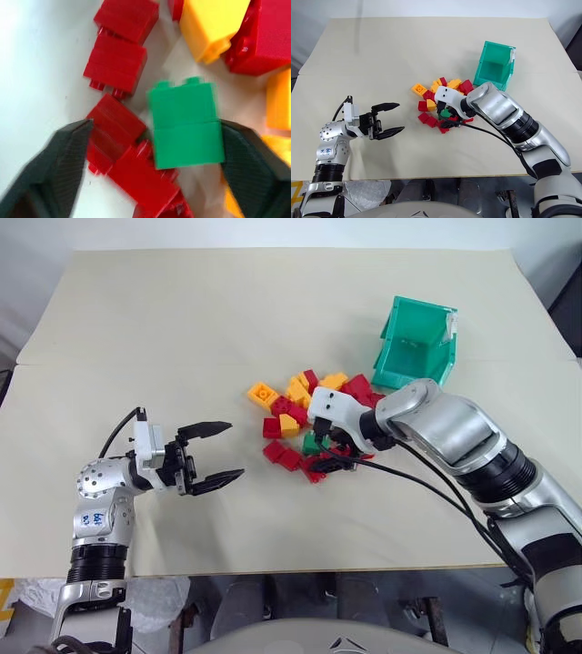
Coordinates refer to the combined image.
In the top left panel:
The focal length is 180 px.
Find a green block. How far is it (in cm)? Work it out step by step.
Location: (186, 123)
Opposite edges: (181, 84), (190, 165)
Apparent span = √((190 − 181)² + (165 − 84)²) = 81 px
Physical span ≈ 3.9 cm
Depth = focal length × physical span / apparent span = 180 × 3.9 / 81 = 8.7 cm
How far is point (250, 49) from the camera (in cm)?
8.3
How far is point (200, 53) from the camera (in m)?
0.097
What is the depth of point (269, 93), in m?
0.100
